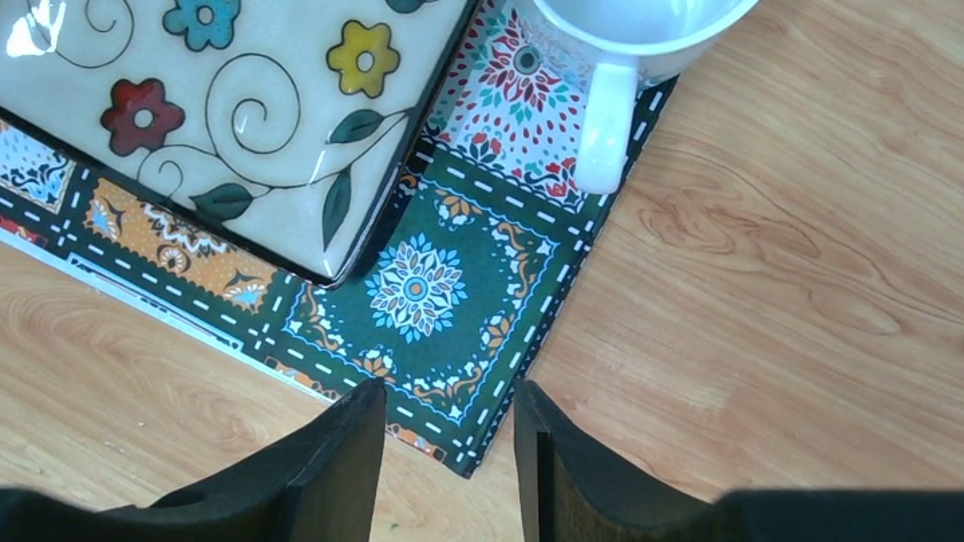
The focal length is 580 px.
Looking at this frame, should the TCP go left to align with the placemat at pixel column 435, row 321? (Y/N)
Y.

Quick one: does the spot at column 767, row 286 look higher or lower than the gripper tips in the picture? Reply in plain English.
In the picture, the spot at column 767, row 286 appears higher than the gripper tips.

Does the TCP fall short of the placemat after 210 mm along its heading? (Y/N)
N.

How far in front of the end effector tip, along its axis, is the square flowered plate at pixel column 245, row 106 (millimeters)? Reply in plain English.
The axial distance from the jaws to the square flowered plate at pixel column 245, row 106 is 168 mm.

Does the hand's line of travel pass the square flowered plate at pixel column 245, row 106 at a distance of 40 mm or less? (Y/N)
N.

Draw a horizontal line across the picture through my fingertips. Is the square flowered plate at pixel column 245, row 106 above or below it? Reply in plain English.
The square flowered plate at pixel column 245, row 106 appears above the fingertips in the picture.

